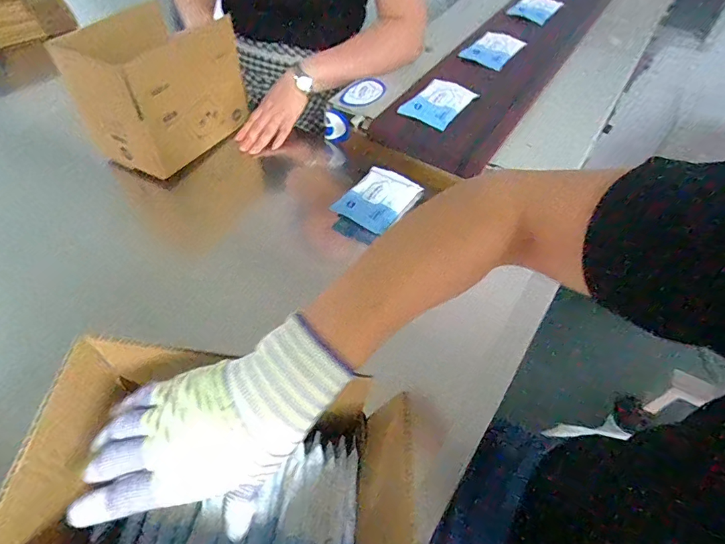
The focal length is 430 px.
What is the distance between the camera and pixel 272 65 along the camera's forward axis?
104.0cm

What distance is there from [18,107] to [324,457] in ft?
4.523

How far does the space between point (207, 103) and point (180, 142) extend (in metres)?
0.094

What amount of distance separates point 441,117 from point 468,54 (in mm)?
264

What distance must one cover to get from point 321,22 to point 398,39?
18.7 centimetres

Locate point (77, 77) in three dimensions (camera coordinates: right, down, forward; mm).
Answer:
(-446, -304, 644)

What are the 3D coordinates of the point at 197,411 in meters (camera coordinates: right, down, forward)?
(-0.098, 0.083, 0.249)

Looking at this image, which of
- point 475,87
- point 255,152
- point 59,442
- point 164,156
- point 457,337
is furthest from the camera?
point 475,87

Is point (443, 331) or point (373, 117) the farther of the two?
point (373, 117)

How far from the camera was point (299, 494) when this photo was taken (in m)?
0.353

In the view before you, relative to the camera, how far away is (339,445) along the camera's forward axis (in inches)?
14.68

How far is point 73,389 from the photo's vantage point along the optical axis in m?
0.299

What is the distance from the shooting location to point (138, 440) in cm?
25.5

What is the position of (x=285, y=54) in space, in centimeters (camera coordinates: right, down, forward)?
(-18.9, -53.2, 102.9)

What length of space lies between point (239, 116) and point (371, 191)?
35.0cm

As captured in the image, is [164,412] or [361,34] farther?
[361,34]

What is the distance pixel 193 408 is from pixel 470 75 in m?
0.922

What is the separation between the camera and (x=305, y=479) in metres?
0.358

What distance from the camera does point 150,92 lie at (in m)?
0.636

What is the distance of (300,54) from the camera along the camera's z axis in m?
1.037

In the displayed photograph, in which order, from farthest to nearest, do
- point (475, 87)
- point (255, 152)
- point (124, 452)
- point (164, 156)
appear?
point (475, 87) → point (255, 152) → point (164, 156) → point (124, 452)

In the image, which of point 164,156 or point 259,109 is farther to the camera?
point 259,109

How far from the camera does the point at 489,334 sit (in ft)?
1.666
